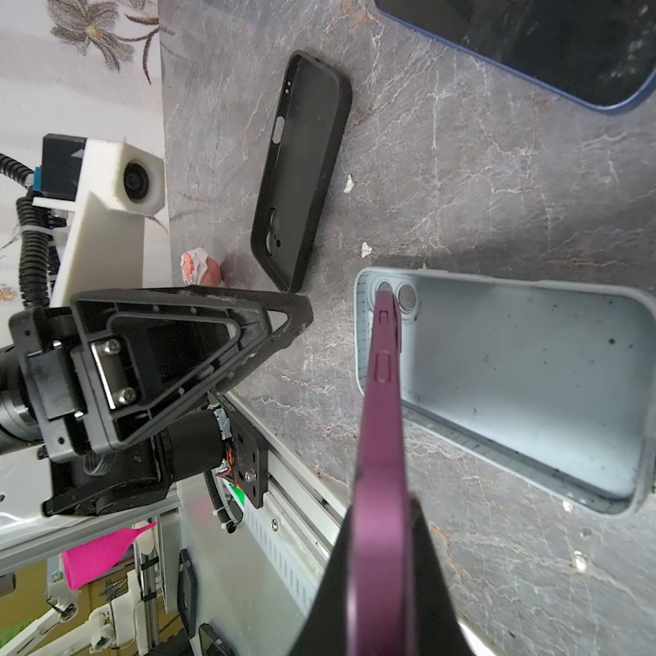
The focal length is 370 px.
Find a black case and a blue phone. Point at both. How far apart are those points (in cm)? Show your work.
Black case: pixel (316, 89), depth: about 24.8 cm
Blue phone: pixel (596, 51), depth: about 11.8 cm
Offset in the image plane: about 12.8 cm
Depth offset = 24.8 - 11.8 = 13.0 cm
Total distance = sqrt(offset in the image plane^2 + depth offset^2) = sqrt(12.8^2 + 13.0^2) = 18.2 cm
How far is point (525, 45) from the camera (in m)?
0.135
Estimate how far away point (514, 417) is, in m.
0.159
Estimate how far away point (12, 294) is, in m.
0.530
